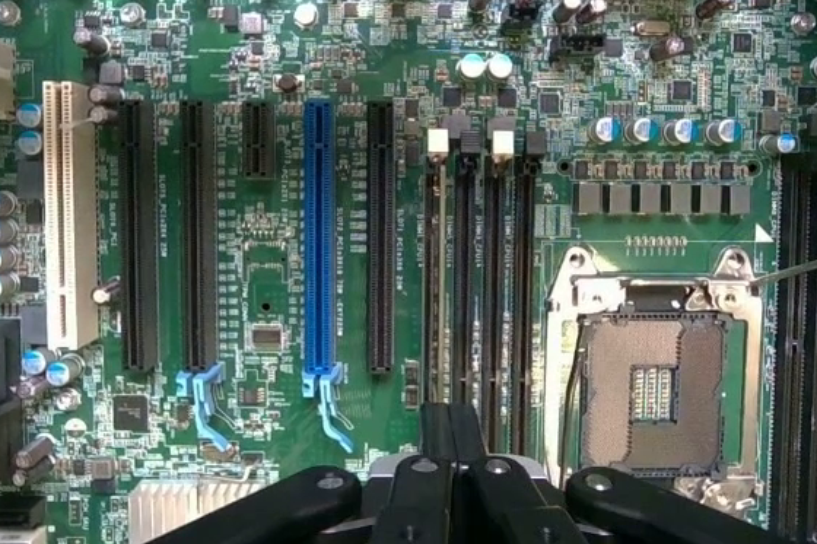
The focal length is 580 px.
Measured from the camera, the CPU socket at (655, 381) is 202 millimeters away.
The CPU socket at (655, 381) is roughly 50 millimeters across.
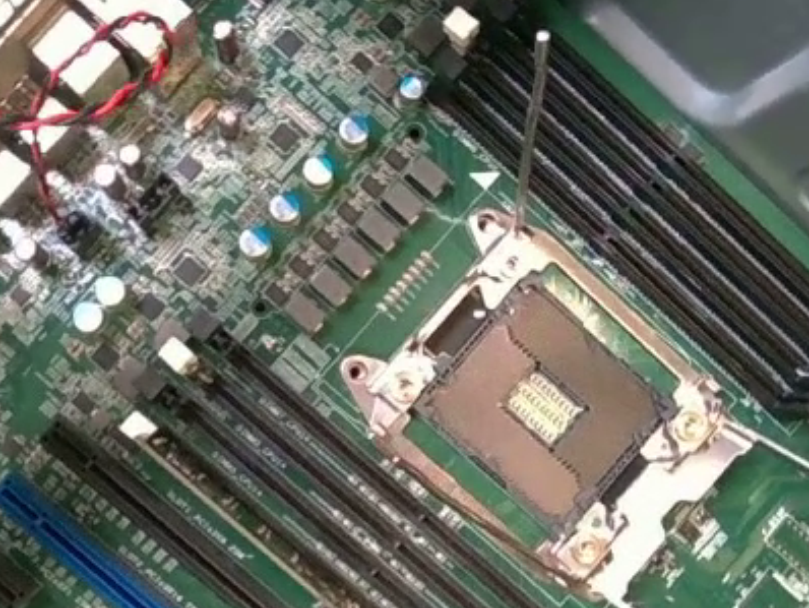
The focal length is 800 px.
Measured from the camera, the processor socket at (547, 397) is 233 millimeters away.
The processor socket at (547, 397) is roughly 59 millimeters across.
